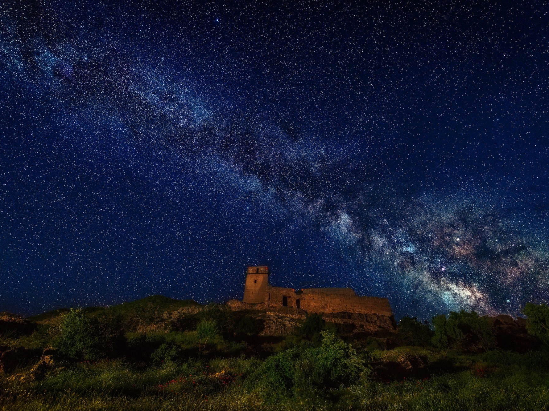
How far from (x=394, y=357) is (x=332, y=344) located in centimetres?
1141

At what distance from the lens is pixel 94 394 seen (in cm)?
931

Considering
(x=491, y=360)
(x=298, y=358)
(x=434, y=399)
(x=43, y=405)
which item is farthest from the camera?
(x=491, y=360)

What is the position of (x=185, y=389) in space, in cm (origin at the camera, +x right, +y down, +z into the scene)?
(-396, 849, 1170)

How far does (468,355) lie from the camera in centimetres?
3110

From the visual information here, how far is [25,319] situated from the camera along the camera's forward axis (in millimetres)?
27728

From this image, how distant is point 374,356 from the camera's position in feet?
69.0

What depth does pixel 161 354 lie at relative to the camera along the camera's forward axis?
18871 mm

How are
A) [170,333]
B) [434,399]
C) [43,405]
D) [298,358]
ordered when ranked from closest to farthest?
[43,405] → [434,399] → [298,358] → [170,333]

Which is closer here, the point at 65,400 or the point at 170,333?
the point at 65,400

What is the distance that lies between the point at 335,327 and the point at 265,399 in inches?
1399

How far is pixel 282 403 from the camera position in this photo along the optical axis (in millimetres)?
10224

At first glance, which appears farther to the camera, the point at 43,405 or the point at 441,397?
the point at 441,397

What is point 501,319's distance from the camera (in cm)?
5311

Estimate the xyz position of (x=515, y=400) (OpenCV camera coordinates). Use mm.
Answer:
(10019, 8241, 10032)

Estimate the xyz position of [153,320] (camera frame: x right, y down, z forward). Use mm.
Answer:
(-19501, 19270, 42587)

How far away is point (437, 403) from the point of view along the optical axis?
32.8 ft

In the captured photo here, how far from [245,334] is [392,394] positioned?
30806mm

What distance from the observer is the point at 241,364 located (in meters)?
18.4

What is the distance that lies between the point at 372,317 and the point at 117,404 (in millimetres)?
52753

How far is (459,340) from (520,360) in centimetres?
1762

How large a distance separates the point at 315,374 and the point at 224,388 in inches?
189
